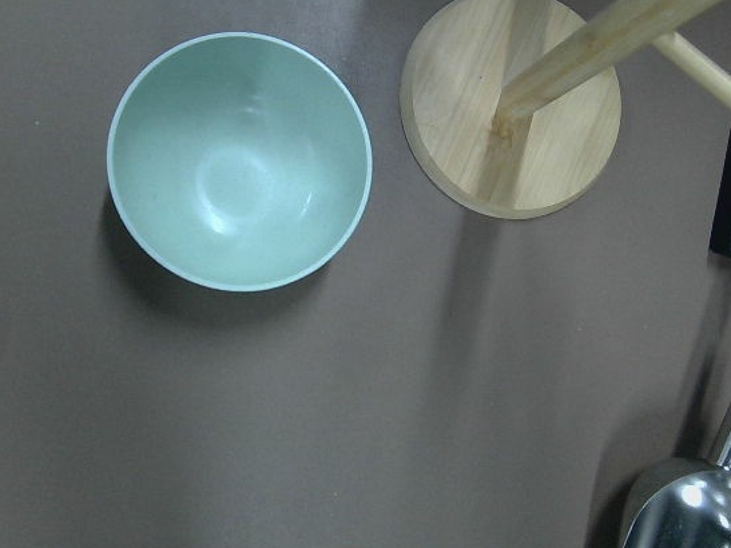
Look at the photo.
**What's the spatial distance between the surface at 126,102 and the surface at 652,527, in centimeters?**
They're about 38.2cm apart.

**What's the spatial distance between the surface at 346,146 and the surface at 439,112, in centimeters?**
They're about 7.8cm apart.

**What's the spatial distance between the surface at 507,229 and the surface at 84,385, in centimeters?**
They're about 27.1cm apart.

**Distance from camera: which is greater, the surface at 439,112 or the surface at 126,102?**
The surface at 439,112 is more distant.

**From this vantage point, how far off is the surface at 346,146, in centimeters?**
Maybe 33.9cm.

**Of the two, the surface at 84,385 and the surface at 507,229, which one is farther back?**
Farther: the surface at 507,229

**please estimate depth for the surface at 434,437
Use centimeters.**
38.6cm or so.

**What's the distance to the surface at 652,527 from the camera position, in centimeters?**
Looks like 37.9cm.

